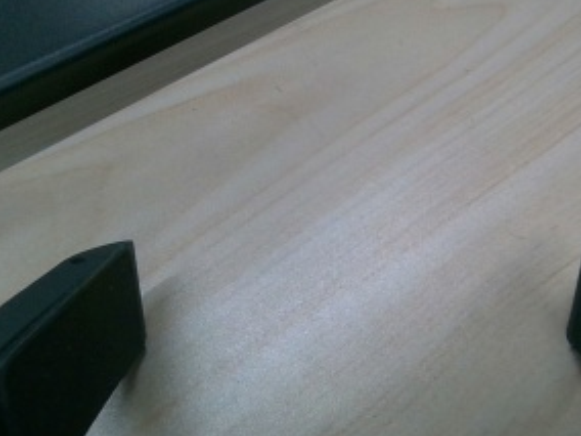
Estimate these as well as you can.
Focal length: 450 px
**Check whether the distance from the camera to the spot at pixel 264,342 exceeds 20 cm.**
no

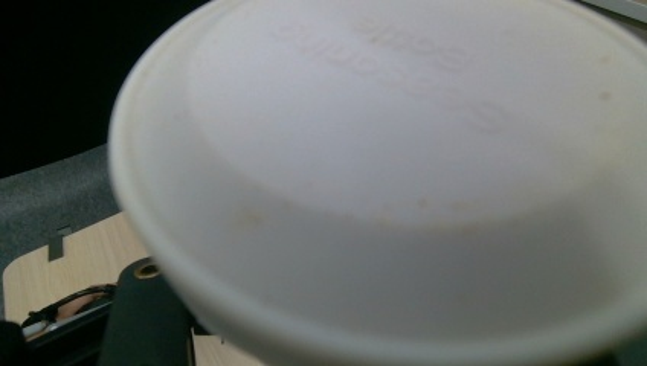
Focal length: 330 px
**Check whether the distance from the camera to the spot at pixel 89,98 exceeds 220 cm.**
no

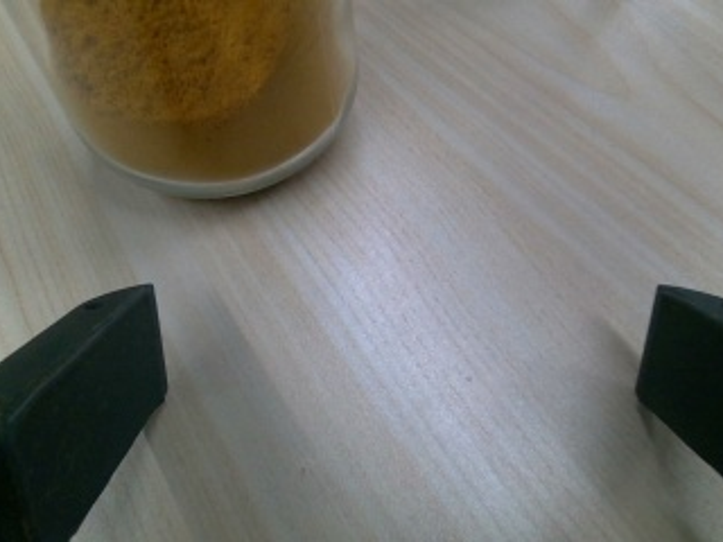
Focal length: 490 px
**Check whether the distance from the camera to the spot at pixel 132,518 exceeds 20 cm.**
no

